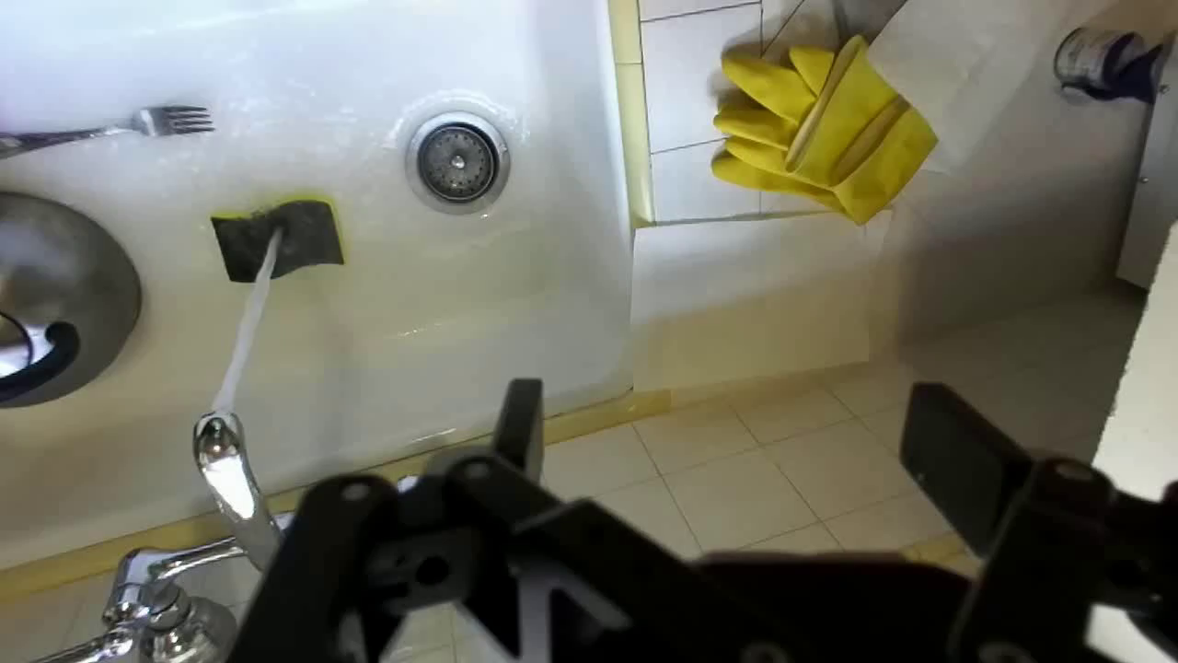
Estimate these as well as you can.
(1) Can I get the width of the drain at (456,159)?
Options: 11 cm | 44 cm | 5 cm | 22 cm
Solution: 11 cm
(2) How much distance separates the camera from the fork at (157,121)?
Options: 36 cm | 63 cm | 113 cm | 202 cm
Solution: 63 cm
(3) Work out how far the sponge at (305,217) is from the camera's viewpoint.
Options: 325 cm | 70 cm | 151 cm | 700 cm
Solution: 70 cm
